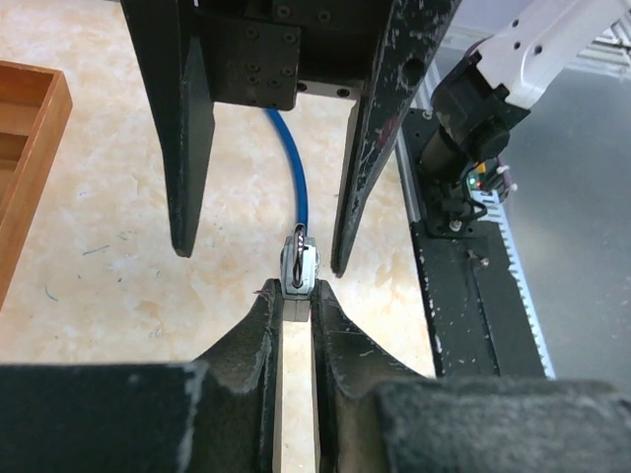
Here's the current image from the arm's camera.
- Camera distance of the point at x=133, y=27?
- Somewhere near 13.2 centimeters.
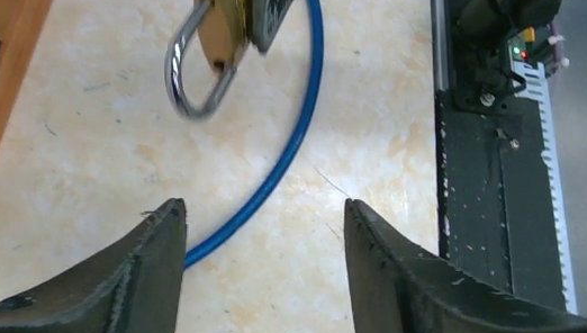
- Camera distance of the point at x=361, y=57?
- Somewhere near 50.7 centimeters.
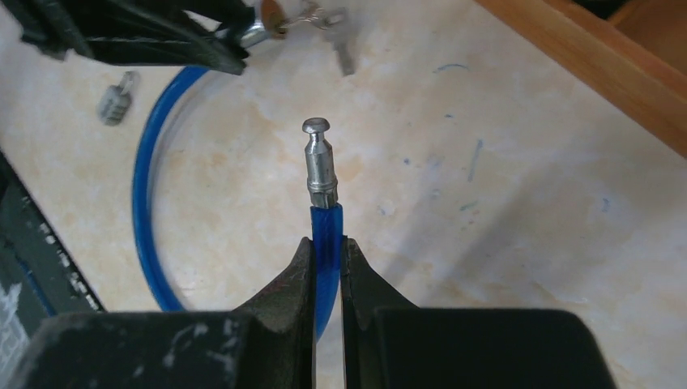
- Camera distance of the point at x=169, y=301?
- Somewhere near 29.7 centimeters.
